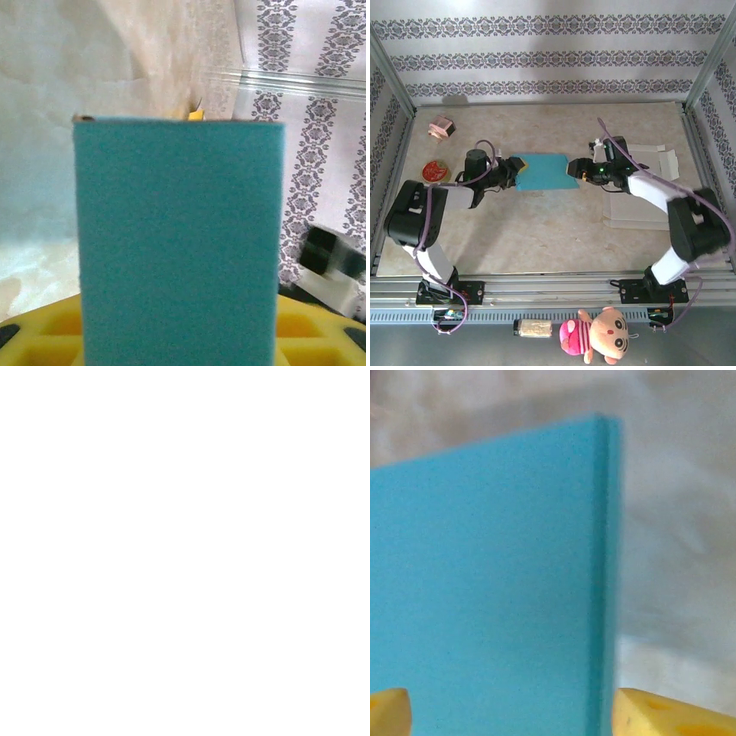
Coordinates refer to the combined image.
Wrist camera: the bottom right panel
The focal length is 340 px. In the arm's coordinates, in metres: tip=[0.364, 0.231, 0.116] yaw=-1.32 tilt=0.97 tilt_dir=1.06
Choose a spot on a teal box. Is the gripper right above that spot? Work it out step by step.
Teal box: at (457, 600)
Going straight down, the gripper lands at: (577, 691)
Error right in the image ≈ -0.050 m
Error up in the image ≈ 0.034 m
Image right, in the arm's axes = (cos(yaw), sin(yaw)) = (cos(-1.32), sin(-1.32)) = (0.248, -0.969)
Image up, in the arm's axes = (-sin(yaw), cos(yaw)) = (0.969, 0.248)
Move = error right × image right + error up × image up = -0.050 × (0.248, -0.969) + 0.034 × (0.969, 0.248) = (0.021, 0.057) m
Goal = tip + move = (0.364, 0.231) + (0.021, 0.057) = (0.385, 0.288) m
Length of the move = √(0.021² + 0.057²) = 0.061 m
Lined up (within 0.02 m)? 0.061 ≥ 0.02, so no
